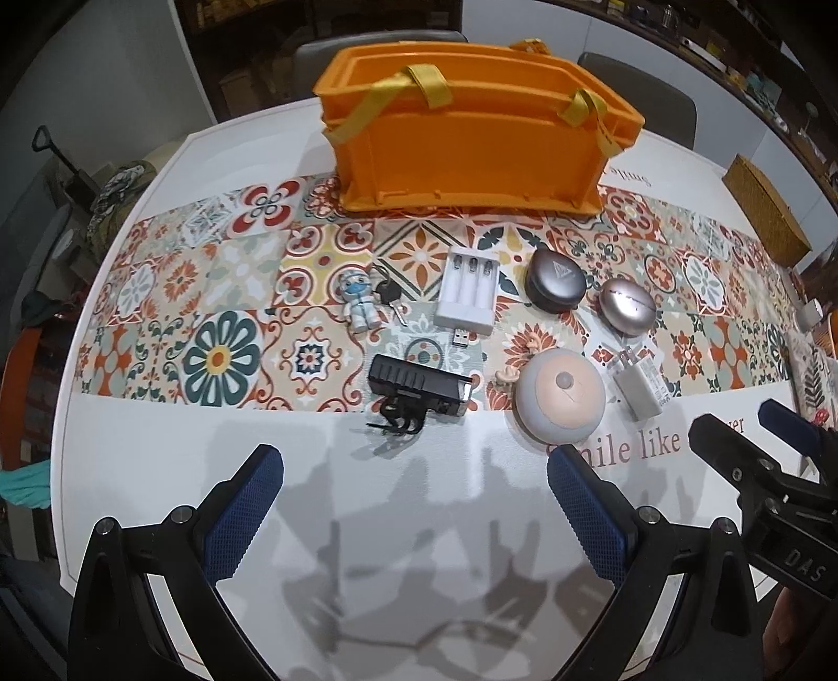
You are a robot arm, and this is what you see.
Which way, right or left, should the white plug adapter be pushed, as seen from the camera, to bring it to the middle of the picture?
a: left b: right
a
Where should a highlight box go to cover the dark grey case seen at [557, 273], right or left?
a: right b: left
a
